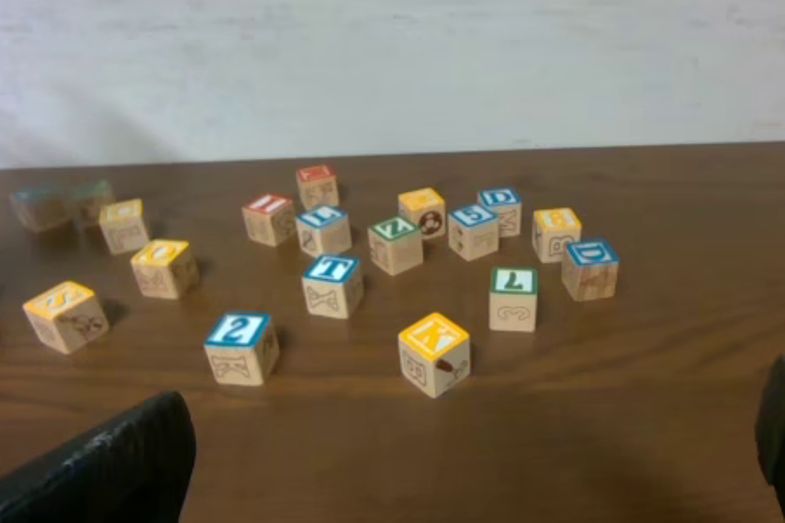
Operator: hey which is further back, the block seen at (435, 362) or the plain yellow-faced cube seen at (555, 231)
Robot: The plain yellow-faced cube
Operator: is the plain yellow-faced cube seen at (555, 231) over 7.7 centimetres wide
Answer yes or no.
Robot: No
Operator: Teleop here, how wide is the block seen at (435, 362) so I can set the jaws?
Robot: 4.3 centimetres
